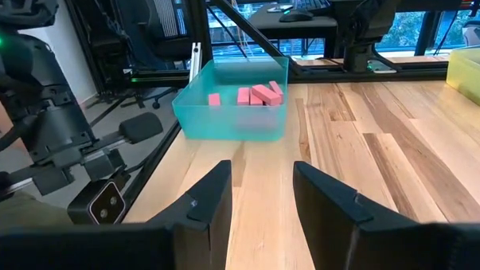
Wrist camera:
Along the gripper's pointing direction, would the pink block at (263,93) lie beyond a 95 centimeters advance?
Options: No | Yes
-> No
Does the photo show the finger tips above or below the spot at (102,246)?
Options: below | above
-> above
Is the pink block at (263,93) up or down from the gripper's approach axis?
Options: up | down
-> down
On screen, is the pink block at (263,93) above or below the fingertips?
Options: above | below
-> above
